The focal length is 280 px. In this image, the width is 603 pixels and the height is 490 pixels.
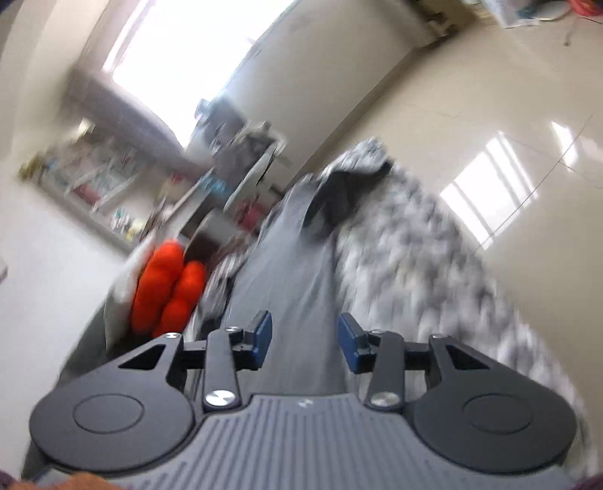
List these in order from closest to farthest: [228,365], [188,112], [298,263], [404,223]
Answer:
[228,365] → [404,223] → [298,263] → [188,112]

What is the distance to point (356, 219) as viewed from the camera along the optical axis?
0.880 ft

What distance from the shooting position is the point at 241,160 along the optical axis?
1718mm

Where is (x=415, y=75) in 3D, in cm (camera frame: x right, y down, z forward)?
(82.6, -128.5, 165.0)

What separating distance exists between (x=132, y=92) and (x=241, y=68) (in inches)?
40.77

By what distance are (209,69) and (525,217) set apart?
248.9 centimetres

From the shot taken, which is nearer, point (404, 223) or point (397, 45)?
point (404, 223)

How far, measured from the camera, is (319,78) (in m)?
2.00

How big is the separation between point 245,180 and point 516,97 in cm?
145.5

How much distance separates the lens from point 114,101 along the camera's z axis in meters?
1.81

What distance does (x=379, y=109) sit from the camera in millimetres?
1856

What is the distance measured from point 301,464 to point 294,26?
2525 mm

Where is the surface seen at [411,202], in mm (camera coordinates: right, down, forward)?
(95, -42, 231)

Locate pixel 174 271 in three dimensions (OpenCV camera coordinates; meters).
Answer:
(-0.451, 0.074, 0.915)

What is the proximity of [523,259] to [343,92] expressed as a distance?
2.10 meters

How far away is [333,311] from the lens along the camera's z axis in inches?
8.21

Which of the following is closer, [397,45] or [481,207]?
[481,207]

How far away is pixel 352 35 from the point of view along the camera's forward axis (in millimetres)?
1781

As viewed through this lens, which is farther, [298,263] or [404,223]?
[298,263]

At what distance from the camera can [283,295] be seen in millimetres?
293

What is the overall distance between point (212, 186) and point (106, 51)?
1801 mm

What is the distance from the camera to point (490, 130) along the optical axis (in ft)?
2.46

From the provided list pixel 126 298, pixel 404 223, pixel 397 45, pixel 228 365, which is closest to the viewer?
pixel 228 365
